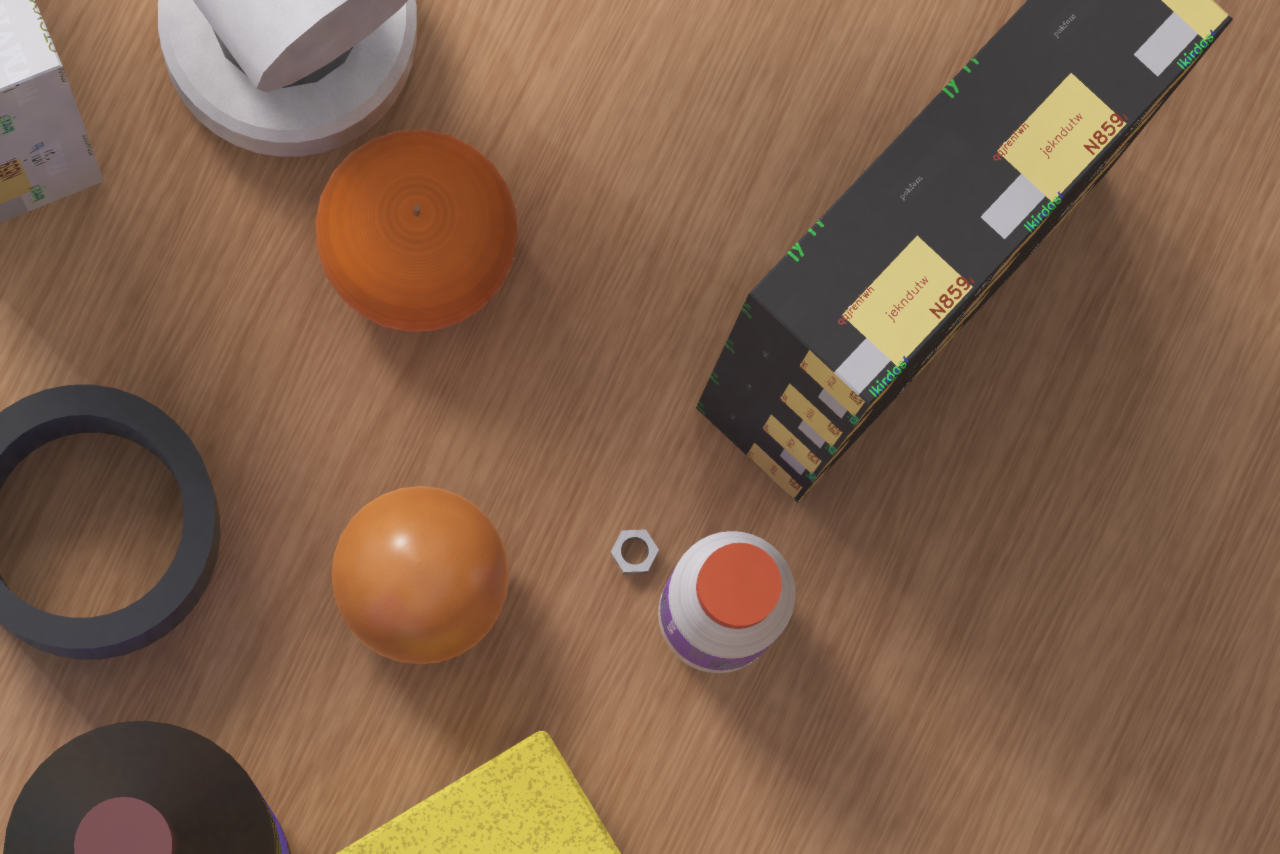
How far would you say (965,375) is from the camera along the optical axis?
1662 millimetres

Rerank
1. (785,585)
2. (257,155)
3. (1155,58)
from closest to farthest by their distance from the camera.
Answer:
1. (1155,58)
2. (785,585)
3. (257,155)

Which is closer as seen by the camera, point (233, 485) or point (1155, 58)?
point (1155, 58)

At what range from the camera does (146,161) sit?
165.7cm

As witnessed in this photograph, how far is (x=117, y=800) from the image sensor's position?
1.313 m

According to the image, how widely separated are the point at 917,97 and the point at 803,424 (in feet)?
0.715

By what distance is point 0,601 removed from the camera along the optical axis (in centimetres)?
158.2

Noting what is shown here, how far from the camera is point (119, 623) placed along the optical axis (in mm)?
1584

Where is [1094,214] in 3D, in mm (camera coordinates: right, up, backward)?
(178, 83, -1674)

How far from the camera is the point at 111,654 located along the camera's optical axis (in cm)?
161.8

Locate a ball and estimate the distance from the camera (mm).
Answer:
(420,575), 1573 mm

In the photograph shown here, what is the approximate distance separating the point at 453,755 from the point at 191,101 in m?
0.269

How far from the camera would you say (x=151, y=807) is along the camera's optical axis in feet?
4.310

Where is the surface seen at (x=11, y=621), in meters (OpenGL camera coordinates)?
(-0.233, -0.072, -1.582)

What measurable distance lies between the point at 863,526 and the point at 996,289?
105 millimetres

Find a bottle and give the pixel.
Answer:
[726,602]

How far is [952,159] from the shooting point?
1.404 metres

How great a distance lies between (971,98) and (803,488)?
0.819 feet
